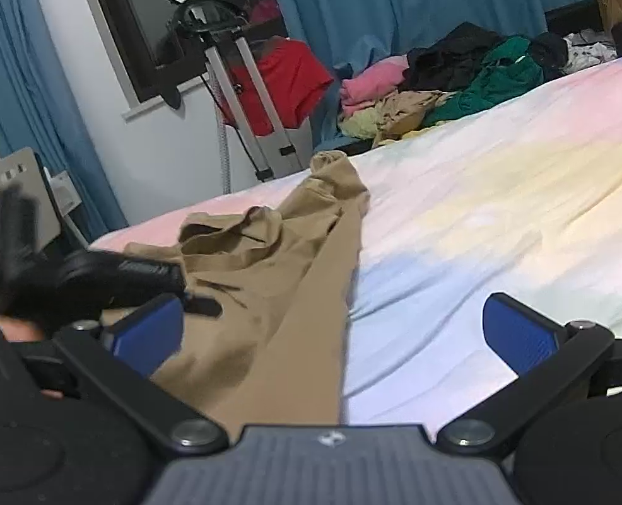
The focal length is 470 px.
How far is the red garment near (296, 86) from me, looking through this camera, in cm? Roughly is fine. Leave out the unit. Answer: 143
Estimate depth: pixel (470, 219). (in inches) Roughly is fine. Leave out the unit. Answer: 19
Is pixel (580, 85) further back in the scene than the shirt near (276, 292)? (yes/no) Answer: yes
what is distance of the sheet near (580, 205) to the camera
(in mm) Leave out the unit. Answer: 415
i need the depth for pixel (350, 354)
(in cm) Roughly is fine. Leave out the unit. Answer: 38
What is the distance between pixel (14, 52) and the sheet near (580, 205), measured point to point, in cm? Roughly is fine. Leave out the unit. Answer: 223
